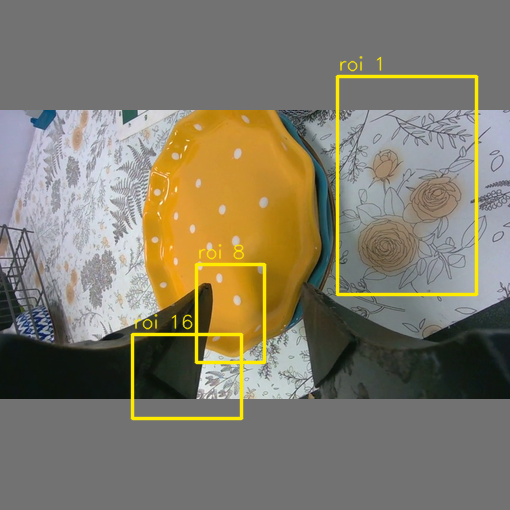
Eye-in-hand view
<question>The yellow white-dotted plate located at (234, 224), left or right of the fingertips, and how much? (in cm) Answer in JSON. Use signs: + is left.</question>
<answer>{"left_cm": 1.7}</answer>
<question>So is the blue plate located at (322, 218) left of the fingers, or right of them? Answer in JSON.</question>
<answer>{"result": "right"}</answer>
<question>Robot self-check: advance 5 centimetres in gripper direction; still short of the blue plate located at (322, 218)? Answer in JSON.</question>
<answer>{"result": false}</answer>
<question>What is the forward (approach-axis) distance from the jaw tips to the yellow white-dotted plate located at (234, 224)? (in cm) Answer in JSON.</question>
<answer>{"result_cm": 6.7}</answer>
